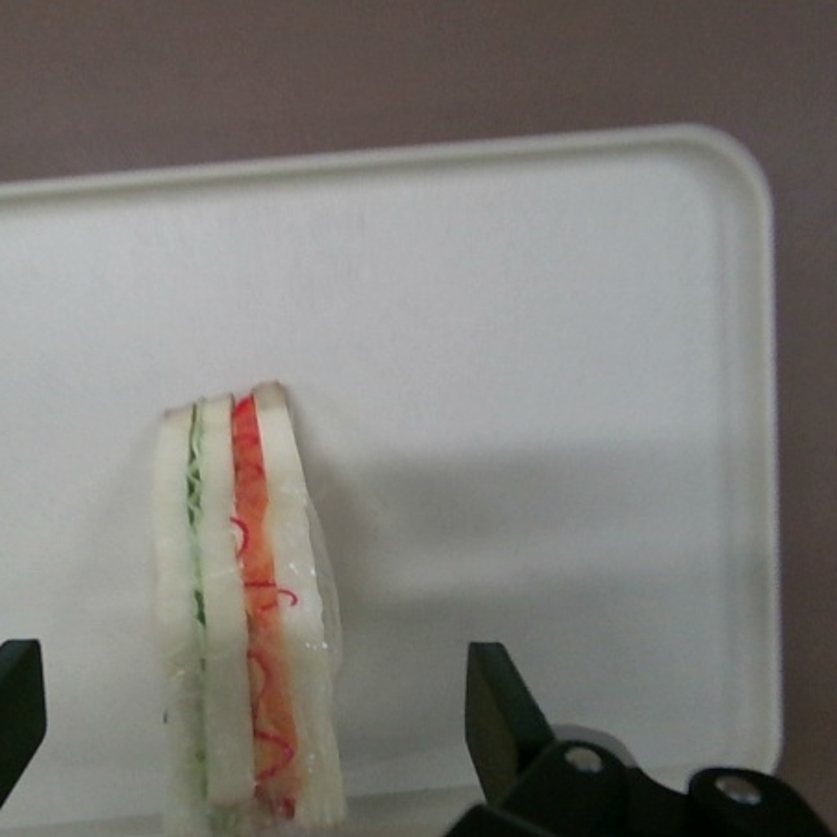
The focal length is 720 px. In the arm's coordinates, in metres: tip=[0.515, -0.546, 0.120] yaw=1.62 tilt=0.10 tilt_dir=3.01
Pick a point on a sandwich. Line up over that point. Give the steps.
Sandwich: pixel (237, 608)
Spot straight below the gripper: (270, 584)
Error right in the image ≈ -0.009 m
Error up in the image ≈ -0.007 m
Image right, in the arm's axes = (cos(yaw), sin(yaw)) = (cos(1.62), sin(1.62)) = (-0.049, 0.999)
Image up, in the arm's axes = (-sin(yaw), cos(yaw)) = (-0.999, -0.049)
Move = error right × image right + error up × image up = -0.009 × (-0.049, 0.999) + (-0.007) × (-0.999, -0.049) = (0.007, -0.009) m
Target = tip + move = (0.515, -0.546) + (0.007, -0.009) = (0.522, -0.555) m
Length of the move = √(0.007² + (-0.009)²) = 0.011 m
Lined up before the move (within 0.02 m)? 0.011 < 0.02, so yes
